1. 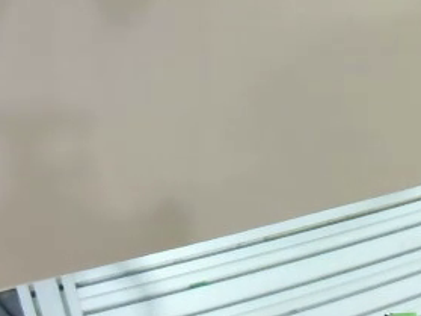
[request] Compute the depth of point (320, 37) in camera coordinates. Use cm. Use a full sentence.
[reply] Point (320, 37) appears at a camera distance of 44cm.
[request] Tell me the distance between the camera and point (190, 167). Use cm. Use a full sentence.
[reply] The depth at point (190, 167) is 42cm.
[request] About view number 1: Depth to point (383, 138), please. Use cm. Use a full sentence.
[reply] Along the camera's viewing axis, point (383, 138) is 46cm out.
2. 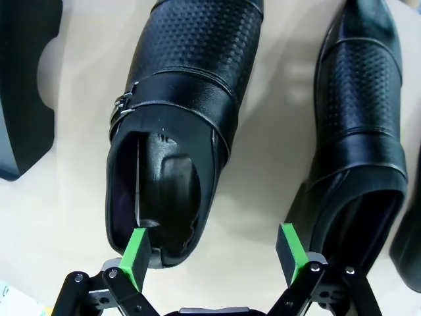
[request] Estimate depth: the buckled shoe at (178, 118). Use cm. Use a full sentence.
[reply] The depth at the buckled shoe at (178, 118) is 12cm.
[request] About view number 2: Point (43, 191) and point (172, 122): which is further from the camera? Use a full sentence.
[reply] Comparing how far point (43, 191) and point (172, 122) are from the camera, the farther is point (43, 191).
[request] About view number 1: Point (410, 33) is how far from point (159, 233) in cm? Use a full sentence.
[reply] The vector from point (159, 233) to point (410, 33) has a length of 28cm.
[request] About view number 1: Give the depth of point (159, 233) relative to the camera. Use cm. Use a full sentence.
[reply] The distance between the lens and point (159, 233) is 42cm.
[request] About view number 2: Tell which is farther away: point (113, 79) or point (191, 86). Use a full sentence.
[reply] Of point (113, 79) and point (191, 86), the camera is farther from point (113, 79).
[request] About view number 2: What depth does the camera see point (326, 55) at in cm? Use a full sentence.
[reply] The range from the camera to point (326, 55) is 16cm.
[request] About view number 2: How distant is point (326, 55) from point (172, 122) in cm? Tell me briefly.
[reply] Straight-line distance, point (172, 122) to point (326, 55): 14cm.
